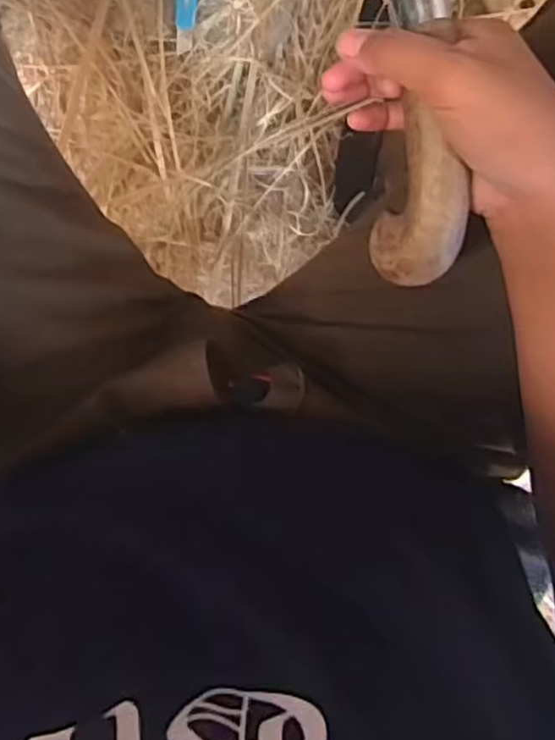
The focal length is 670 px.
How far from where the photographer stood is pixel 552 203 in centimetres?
28.6

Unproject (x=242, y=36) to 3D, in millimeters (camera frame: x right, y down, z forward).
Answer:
(-37, -350, 636)

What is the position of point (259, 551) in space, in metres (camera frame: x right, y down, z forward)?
(-0.010, 0.068, 0.305)

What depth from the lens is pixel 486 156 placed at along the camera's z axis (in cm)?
28.2

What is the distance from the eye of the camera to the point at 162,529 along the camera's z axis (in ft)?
1.052

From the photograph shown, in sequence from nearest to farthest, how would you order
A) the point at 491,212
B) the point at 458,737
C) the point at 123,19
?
the point at 458,737, the point at 491,212, the point at 123,19

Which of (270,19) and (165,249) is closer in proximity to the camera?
(270,19)

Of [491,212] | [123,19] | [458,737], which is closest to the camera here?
[458,737]

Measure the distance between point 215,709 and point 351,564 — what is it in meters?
0.092

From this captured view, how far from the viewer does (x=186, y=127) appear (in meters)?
0.693

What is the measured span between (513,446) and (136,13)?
54.5 centimetres

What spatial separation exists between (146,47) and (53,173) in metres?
0.363

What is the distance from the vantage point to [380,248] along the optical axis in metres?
0.343

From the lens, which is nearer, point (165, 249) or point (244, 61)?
point (244, 61)

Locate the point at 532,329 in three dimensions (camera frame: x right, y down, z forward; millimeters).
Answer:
(121, -26, 342)

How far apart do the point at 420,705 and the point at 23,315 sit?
9.51 inches

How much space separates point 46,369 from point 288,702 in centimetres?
21.2

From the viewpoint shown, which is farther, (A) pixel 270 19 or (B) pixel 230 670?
(A) pixel 270 19

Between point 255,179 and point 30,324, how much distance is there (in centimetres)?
42.1

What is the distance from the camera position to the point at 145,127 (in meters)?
0.685

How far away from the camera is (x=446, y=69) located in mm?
266

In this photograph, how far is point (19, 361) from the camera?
35.6 centimetres

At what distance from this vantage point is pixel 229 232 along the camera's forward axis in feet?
2.321
